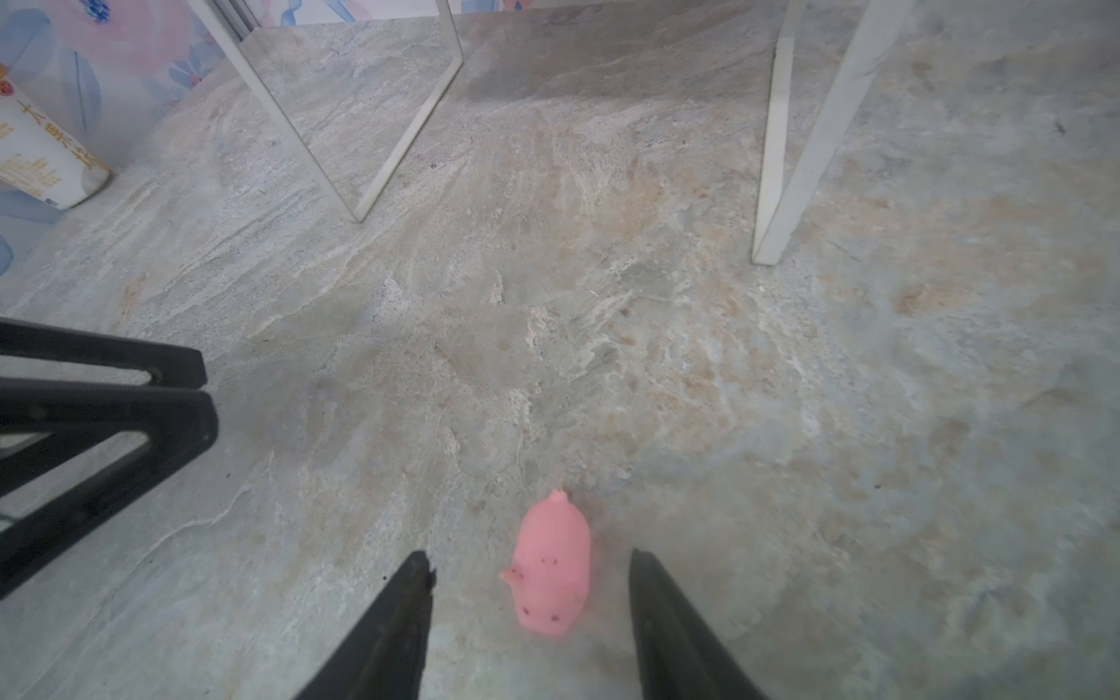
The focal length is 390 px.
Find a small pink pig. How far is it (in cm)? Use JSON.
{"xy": [546, 577], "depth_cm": 14.9}
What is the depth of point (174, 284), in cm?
31.7
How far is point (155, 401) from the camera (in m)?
0.10
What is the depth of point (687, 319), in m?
0.21
